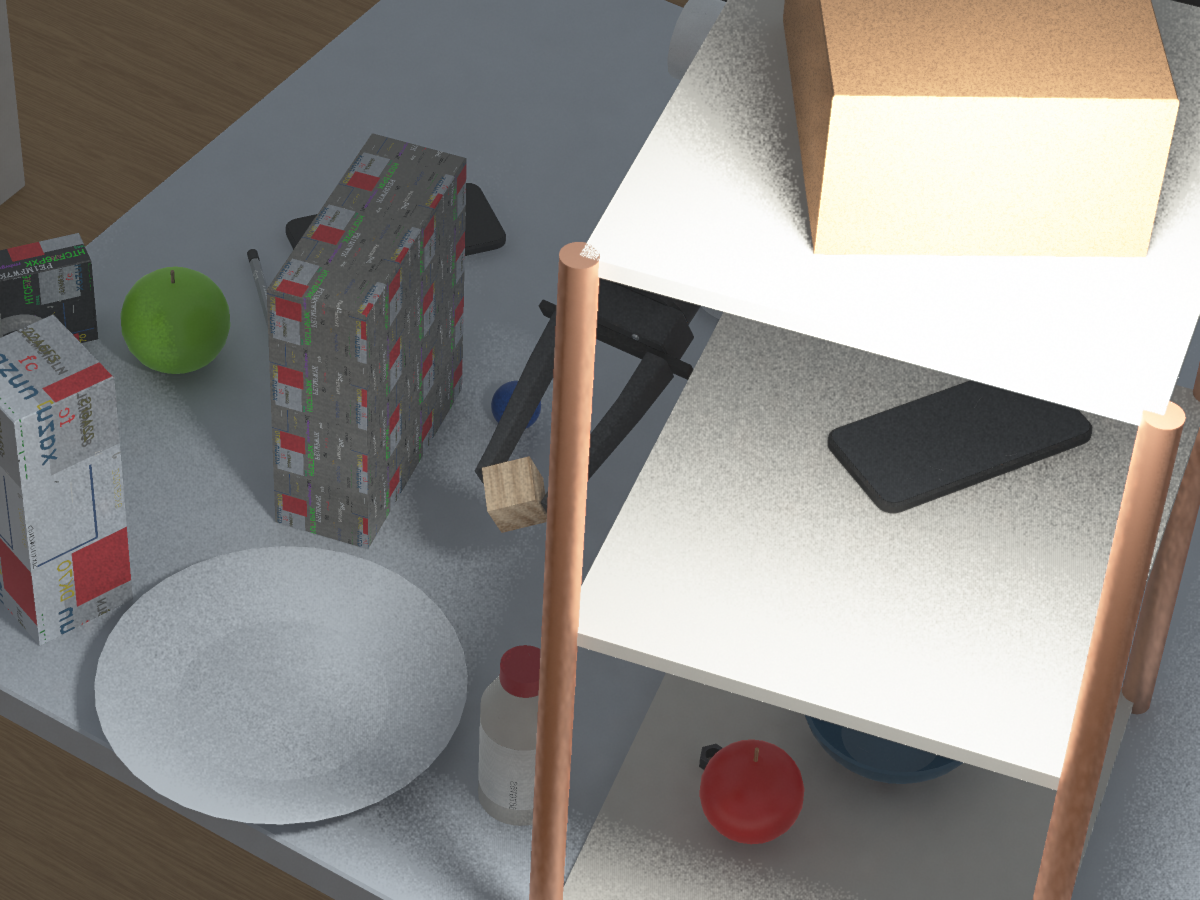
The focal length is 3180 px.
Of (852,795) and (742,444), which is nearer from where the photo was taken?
(742,444)

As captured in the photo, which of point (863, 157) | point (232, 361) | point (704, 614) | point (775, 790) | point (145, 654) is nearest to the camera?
point (863, 157)

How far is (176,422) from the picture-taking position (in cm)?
217.0

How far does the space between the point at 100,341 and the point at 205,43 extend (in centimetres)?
182.7

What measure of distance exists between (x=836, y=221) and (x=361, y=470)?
0.62 meters

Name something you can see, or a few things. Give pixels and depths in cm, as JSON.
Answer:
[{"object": "box", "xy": [980, 125], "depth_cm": 145.9}, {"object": "block", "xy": [514, 494], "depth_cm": 194.4}]

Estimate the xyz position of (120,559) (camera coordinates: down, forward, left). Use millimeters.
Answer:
(69, 2017, 304)

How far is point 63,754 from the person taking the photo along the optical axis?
3151mm

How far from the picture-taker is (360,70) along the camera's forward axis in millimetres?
2461

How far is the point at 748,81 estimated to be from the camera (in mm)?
1606

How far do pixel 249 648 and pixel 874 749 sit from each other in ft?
1.31

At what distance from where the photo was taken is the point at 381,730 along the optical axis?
197.4cm

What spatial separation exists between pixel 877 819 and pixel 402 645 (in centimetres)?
32.2

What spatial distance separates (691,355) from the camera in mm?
2242

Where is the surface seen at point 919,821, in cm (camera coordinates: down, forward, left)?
(22.6, 193.3, -19.4)

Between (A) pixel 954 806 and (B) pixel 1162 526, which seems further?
(A) pixel 954 806

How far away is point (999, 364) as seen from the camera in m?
1.46

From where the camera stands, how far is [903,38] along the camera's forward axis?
1478mm
